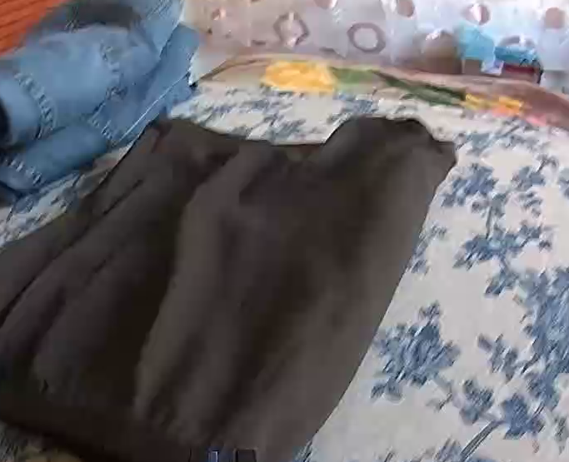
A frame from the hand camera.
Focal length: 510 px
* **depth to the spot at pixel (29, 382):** 18.9 cm
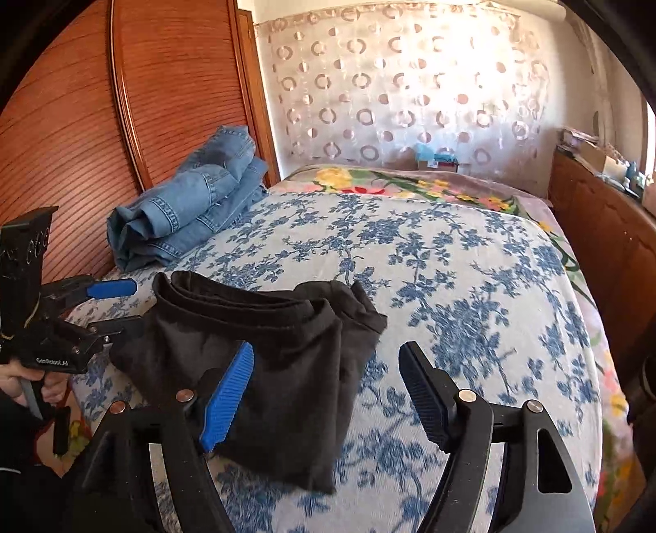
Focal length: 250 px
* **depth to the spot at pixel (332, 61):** 148.1 cm
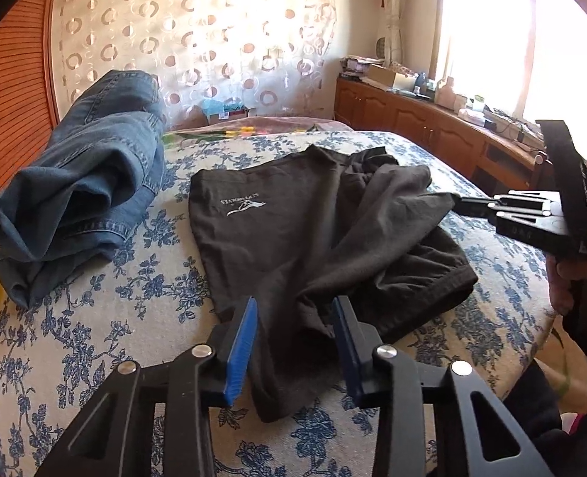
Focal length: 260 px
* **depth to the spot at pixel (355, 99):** 188.8 cm
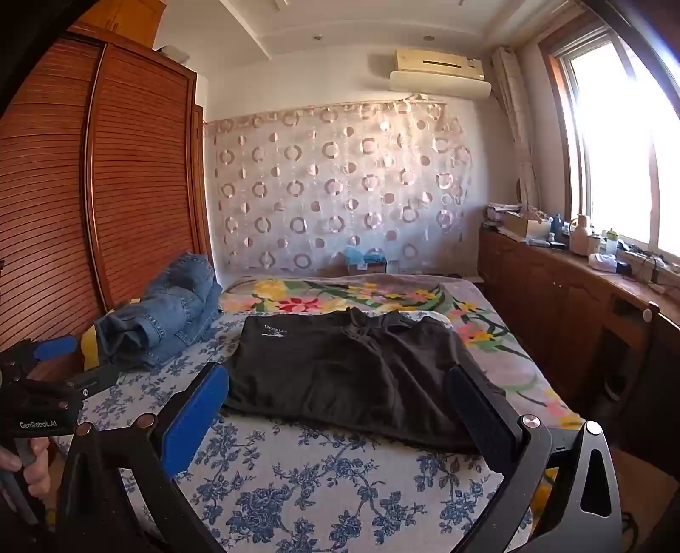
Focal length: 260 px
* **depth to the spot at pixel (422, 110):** 175.8 cm
